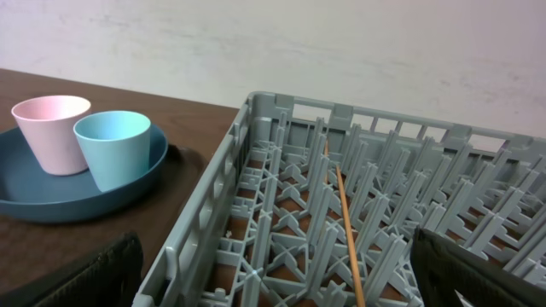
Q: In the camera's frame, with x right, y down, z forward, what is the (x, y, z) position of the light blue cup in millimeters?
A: -192, -25, 336
